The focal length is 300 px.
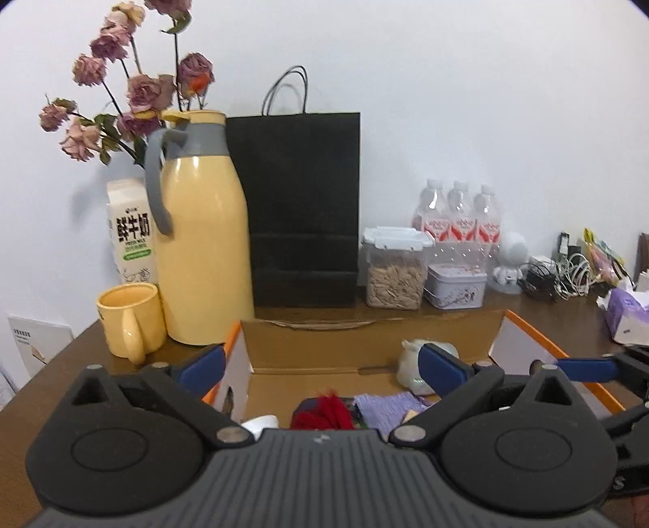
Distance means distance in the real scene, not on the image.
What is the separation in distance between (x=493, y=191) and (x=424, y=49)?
33.5cm

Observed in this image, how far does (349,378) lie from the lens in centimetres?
32.5

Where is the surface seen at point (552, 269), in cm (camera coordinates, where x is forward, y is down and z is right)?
(55.3, -0.5, 53.1)

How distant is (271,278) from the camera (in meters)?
0.506

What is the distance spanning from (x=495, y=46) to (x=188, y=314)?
2.690 feet

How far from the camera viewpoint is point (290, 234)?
1.605 feet

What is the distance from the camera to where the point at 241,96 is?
51.3 cm

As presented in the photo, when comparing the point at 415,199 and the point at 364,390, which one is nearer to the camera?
the point at 364,390

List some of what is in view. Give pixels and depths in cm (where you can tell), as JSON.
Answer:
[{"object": "open cardboard box", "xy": [365, 345], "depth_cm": 32.7}, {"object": "tissue pack", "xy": [627, 313]}, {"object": "yellow thermos", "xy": [203, 244], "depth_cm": 35.0}, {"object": "purple cloth", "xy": [385, 404], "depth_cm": 24.1}]

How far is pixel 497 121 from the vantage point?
0.529 m

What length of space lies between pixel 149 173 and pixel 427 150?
0.505m

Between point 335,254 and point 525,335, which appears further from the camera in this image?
point 335,254

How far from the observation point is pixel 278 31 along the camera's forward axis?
0.470m

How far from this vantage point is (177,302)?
14.28 inches

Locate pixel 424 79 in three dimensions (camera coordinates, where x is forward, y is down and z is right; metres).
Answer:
(0.506, -0.394, 0.210)

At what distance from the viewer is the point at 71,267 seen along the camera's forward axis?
60.5 centimetres

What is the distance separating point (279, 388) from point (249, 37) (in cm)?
63.3

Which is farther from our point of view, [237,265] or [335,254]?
[335,254]
